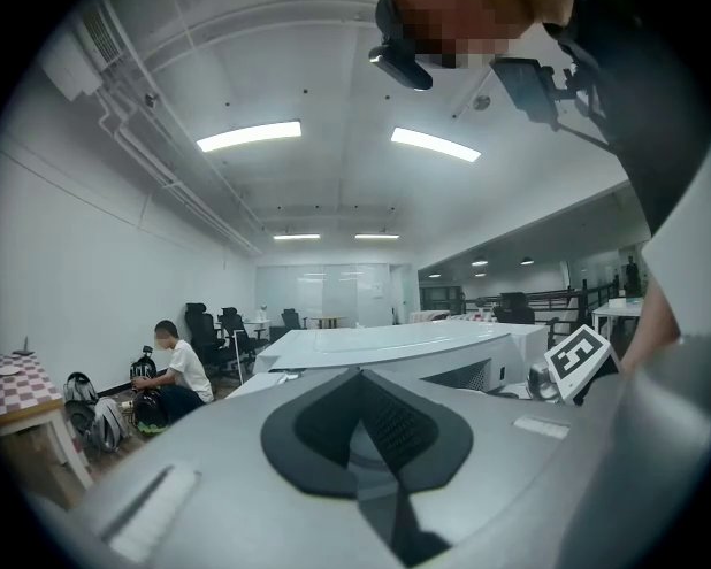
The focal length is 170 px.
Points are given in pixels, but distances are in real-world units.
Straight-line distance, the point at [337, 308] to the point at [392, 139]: 4.92 meters.
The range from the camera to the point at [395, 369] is 0.20 meters.
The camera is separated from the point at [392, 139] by 1.63 meters.
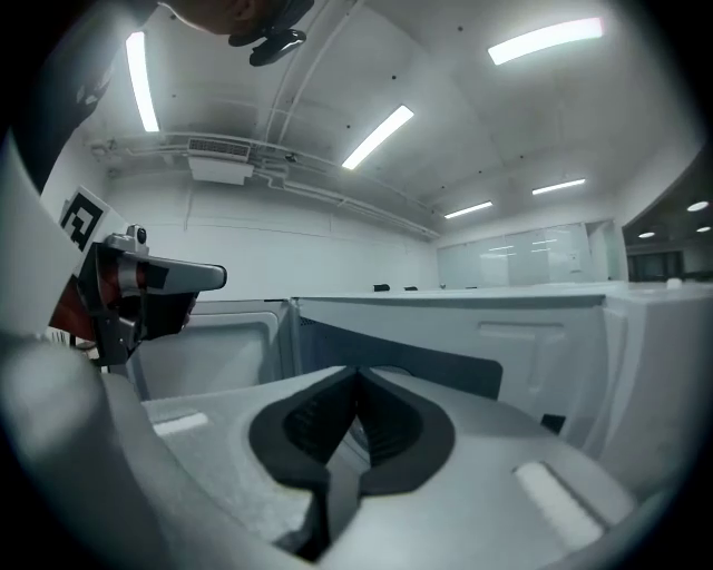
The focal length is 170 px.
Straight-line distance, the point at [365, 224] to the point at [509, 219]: 4.18 meters.
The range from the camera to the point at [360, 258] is 4.00 meters.
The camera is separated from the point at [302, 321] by 0.30 meters.
